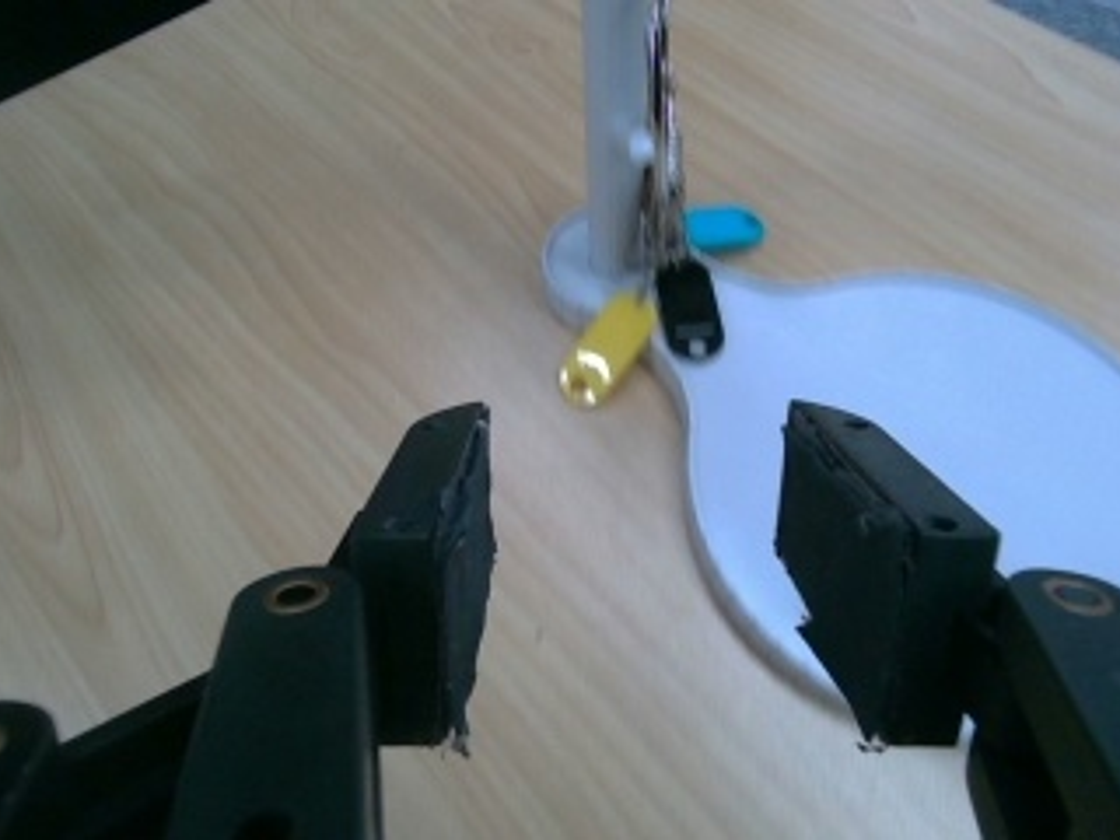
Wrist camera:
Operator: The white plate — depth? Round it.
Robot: 25 cm
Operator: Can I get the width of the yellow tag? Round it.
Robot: 2 cm
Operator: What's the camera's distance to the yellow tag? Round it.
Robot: 28 cm
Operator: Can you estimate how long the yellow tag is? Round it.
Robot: 5 cm
